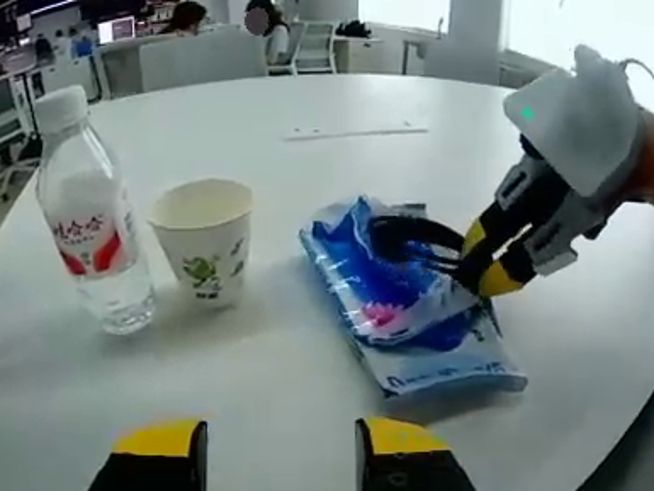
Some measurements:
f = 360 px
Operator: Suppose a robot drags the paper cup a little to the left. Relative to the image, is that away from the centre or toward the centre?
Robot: away from the centre
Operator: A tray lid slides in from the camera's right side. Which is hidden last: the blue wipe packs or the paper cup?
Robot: the paper cup
